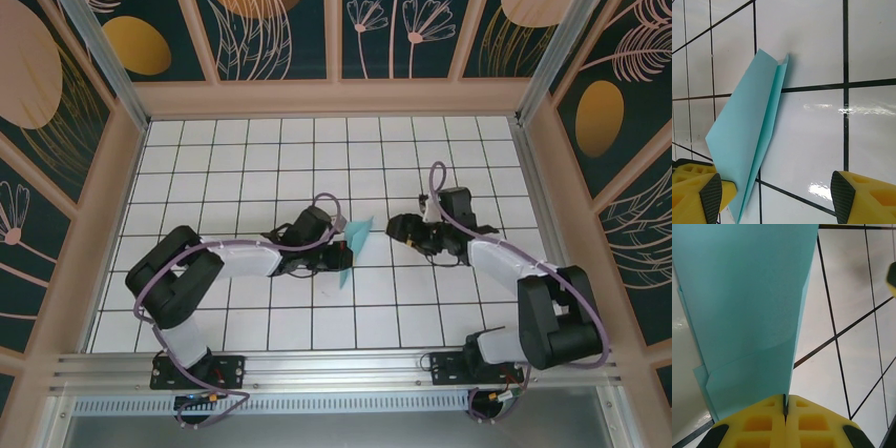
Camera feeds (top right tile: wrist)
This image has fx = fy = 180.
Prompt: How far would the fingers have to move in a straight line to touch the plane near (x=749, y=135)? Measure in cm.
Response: 8.4 cm

